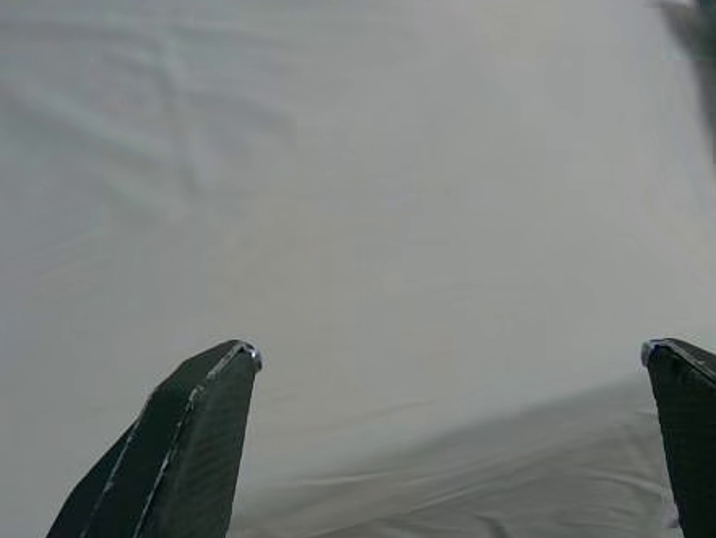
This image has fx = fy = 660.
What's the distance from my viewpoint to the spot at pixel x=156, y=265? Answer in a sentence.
The spot at pixel x=156, y=265 is at a depth of 47.0 centimetres.
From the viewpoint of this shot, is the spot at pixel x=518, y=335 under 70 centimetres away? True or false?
true
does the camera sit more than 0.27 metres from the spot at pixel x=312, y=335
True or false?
true
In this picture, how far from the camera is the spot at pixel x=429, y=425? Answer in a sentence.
Relative to the camera, the spot at pixel x=429, y=425 sits at a depth of 38.0 centimetres.
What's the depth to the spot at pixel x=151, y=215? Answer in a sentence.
The spot at pixel x=151, y=215 has a depth from the camera of 49.9 centimetres.
